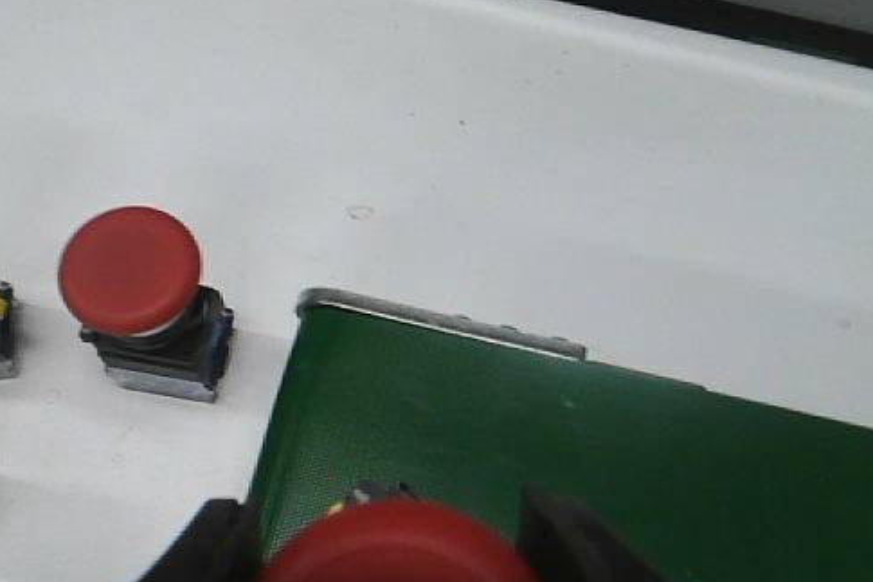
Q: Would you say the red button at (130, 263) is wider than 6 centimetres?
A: No
